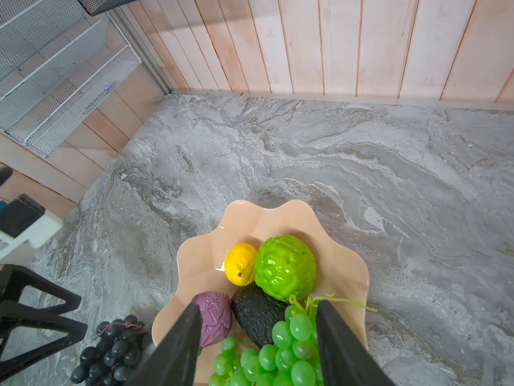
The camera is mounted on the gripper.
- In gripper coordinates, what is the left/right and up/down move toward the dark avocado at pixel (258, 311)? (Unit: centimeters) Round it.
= right by 1 and down by 13
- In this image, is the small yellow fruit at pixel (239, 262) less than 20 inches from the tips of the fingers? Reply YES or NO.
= YES
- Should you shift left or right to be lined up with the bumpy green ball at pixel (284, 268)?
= right
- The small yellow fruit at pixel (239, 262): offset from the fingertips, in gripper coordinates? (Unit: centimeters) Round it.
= left by 2, down by 11 and forward by 14
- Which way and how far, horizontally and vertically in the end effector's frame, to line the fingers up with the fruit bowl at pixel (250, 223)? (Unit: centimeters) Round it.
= left by 1 and down by 10
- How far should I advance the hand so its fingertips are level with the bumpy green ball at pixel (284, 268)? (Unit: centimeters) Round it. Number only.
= 11
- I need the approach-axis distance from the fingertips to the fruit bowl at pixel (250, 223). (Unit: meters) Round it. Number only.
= 0.20
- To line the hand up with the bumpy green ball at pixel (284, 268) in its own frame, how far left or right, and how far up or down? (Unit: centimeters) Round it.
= right by 3 and down by 9
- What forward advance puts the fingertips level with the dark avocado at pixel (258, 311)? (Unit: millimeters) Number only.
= 97
